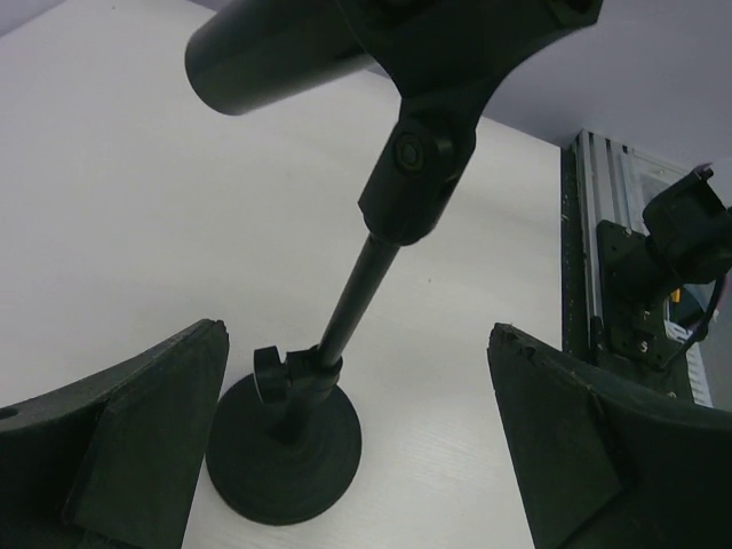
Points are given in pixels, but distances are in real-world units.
Straight-line distance, the spot at pixel (259, 58) to the spot at pixel (31, 253): 33.8 centimetres.
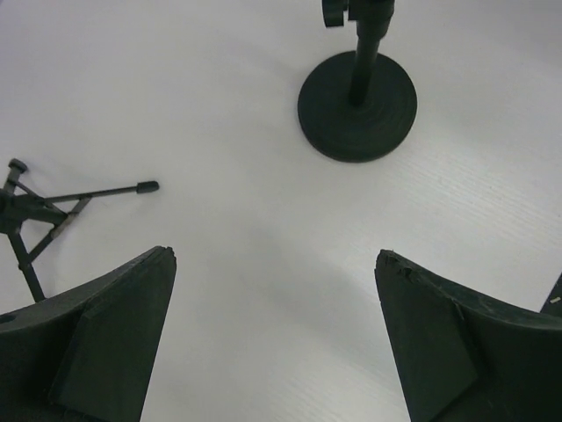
Straight-line distance, the spot at pixel (332, 61) to the spot at pixel (412, 14): 10.0 centimetres.
